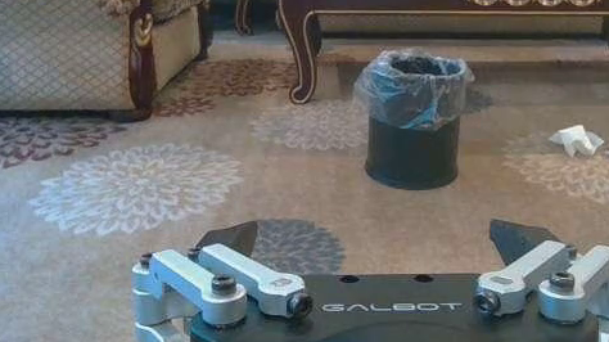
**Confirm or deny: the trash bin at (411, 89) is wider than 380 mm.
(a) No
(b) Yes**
(a) No

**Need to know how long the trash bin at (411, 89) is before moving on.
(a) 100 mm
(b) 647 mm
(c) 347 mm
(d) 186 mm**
(c) 347 mm

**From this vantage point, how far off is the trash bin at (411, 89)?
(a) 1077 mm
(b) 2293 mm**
(a) 1077 mm

